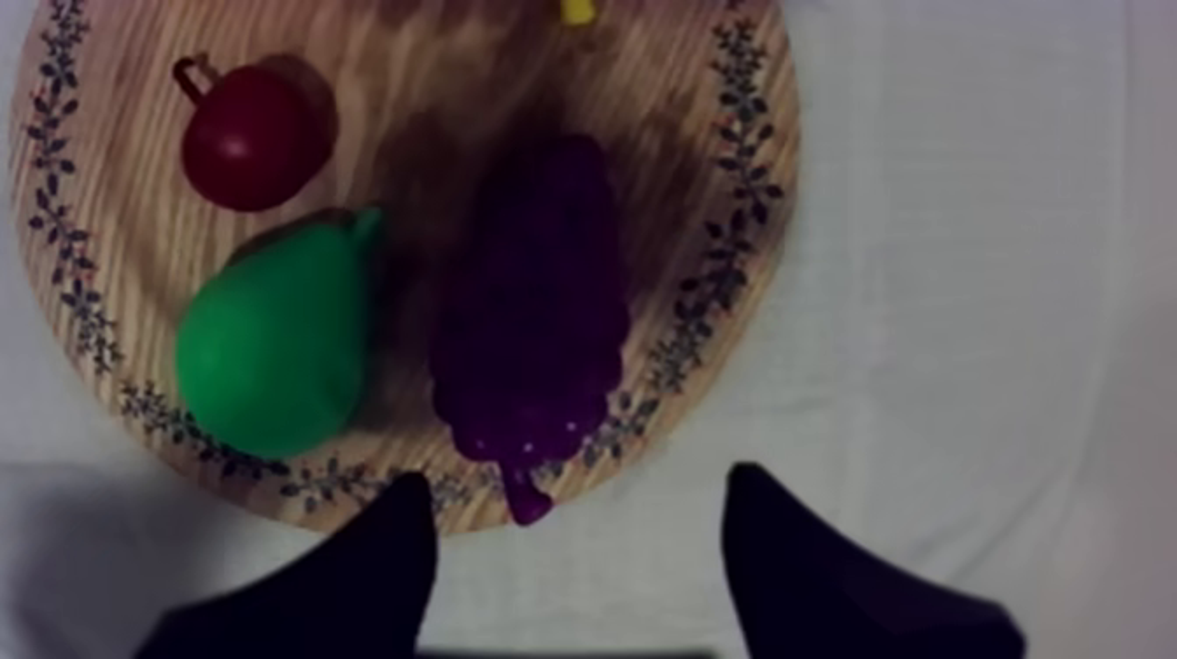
* **grip width for the grapes at <531, 325>:** 59 mm.
* **real length of the grapes at <531, 325>:** 111 mm.
* **the grapes at <531, 325> camera depth:** 205 mm.
* **the pear at <277, 339> distance from viewpoint:** 181 mm.
